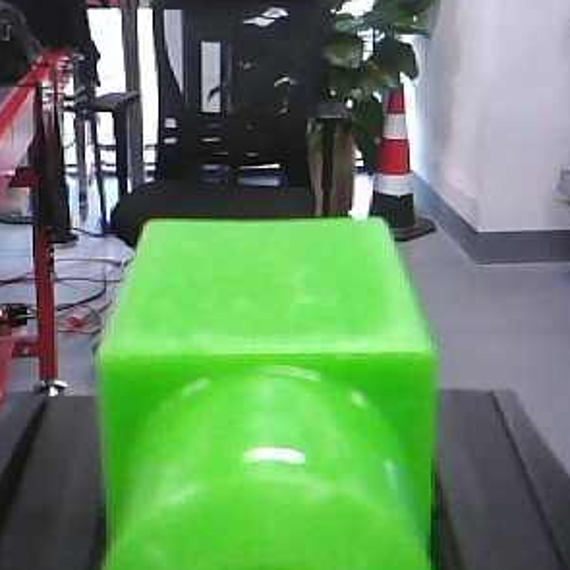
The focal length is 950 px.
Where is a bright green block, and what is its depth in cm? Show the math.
Pixel: (267, 395)
Opposite edges: (105, 454), (431, 454)
Span in pixels = 431 - 105 = 326 px
Physical span: about 3.0 cm
Distance = focal length * physical span / span in pixels = 950 * 3.0 / 326 = 8.7 cm
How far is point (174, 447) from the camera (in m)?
0.081
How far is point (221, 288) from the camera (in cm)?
9.7
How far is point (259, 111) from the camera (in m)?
2.520
